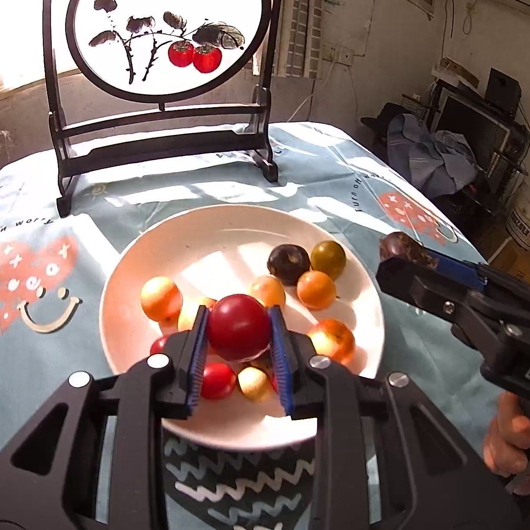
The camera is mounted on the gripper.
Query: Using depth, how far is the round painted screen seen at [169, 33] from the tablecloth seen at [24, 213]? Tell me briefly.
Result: Straight line: 35.7 centimetres.
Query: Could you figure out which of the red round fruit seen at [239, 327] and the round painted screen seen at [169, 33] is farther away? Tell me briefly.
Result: The round painted screen is more distant.
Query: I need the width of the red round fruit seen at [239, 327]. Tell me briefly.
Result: 2.7 centimetres wide.
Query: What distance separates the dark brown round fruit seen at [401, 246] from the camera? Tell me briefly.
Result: Roughly 11.1 centimetres.
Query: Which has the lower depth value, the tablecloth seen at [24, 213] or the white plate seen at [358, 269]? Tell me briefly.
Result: The white plate is the nearer one.
